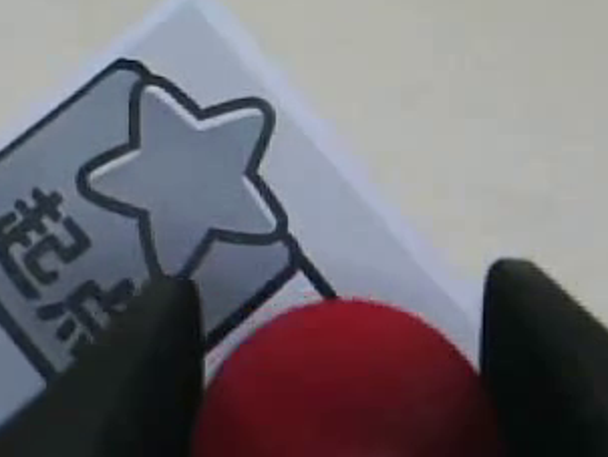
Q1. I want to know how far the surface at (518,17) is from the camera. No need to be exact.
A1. 195 millimeters

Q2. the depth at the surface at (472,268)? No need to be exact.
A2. 189 millimeters

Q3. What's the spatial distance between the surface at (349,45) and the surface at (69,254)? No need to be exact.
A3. 67 millimeters

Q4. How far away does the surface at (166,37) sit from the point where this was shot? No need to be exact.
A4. 191 millimeters

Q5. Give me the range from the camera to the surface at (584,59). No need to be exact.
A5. 195 millimeters

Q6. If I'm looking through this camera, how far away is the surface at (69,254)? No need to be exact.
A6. 186 millimeters

